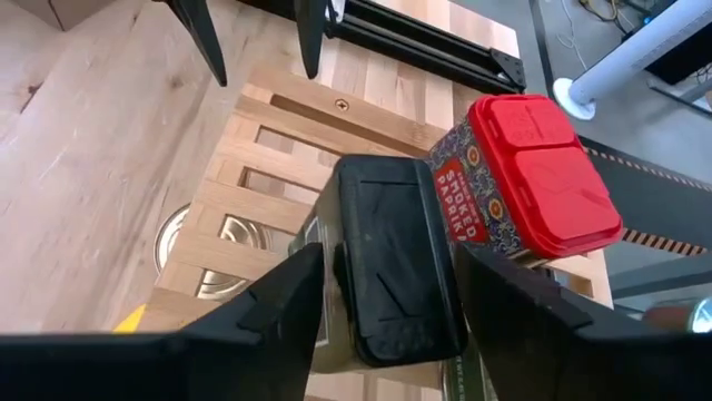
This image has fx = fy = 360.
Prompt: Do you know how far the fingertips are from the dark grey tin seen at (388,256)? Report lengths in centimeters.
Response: 1.2 centimeters

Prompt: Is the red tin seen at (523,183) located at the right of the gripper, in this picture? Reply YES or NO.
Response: YES

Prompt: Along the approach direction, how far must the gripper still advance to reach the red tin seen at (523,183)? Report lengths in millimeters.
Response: 22 millimeters

